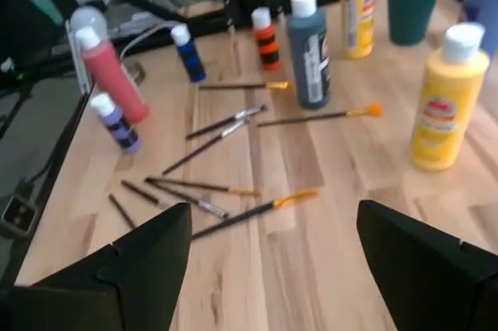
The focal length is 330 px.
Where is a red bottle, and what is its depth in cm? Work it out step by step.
Position in the image: (115, 81)
Endpoints: (82, 27), (138, 121)
Size in the image = √((138 - 82)² + (121 - 27)²) = 109 px
Real size ≈ 16.5 cm
Depth = focal length × real size / size in the image = 330 × 16.5 / 109 = 50.0 cm
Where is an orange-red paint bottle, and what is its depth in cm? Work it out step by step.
Position in the image: (261, 19)
Endpoints: (259, 7), (273, 69)
Size in the image = √((273 - 259)² + (69 - 7)²) = 64 px
Real size ≈ 10.3 cm
Depth = focal length × real size / size in the image = 330 × 10.3 / 64 = 53.1 cm
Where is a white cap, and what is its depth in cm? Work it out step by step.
Position in the image: (462, 38)
Endpoints: (463, 22), (463, 61)
Size in the image = 61 - 22 = 39 px
Real size ≈ 3.3 cm
Depth = focal length × real size / size in the image = 330 × 3.3 / 39 = 27.9 cm
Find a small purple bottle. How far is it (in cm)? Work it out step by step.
Position in the image: (111, 114)
Endpoints: (96, 95), (137, 150)
Size in the image = √((137 - 96)² + (150 - 95)²) = 69 px
Real size ≈ 10.2 cm
Depth = focal length × real size / size in the image = 330 × 10.2 / 69 = 48.8 cm
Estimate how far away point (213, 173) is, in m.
0.456
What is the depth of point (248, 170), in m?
0.446
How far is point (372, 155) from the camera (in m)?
0.416
